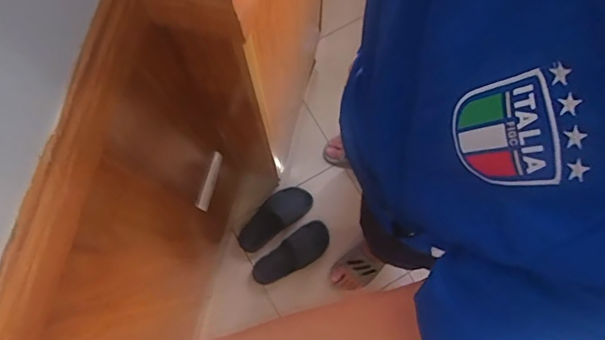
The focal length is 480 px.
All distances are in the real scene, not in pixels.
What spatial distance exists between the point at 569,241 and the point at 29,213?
1.357 feet

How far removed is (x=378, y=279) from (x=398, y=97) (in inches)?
45.08

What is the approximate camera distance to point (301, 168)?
1486 millimetres

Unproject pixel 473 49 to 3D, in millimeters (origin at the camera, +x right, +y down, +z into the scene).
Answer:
(96, -68, 272)

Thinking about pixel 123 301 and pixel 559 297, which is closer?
pixel 559 297

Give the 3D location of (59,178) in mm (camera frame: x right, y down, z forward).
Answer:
(-226, 8, 446)

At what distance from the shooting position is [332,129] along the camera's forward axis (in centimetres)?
151.8

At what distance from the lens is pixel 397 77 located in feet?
1.21

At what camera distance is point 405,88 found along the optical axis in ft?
1.19

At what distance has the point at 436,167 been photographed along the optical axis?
0.34 m

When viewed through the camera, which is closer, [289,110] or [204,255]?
[204,255]

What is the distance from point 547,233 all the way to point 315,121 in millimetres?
1315

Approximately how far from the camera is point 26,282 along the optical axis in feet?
1.42

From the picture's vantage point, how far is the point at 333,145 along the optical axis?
149.8 cm

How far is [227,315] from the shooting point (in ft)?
4.42

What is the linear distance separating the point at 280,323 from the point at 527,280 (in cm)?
23.5

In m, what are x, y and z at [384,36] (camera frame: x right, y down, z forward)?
(0.065, -0.105, 0.376)

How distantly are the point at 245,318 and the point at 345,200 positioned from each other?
0.45 metres

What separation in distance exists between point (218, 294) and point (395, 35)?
1.16 m

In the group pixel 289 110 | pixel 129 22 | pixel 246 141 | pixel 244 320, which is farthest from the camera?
pixel 289 110

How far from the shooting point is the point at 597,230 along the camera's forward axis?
0.21 metres

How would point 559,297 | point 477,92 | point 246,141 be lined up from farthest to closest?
point 246,141 > point 477,92 > point 559,297
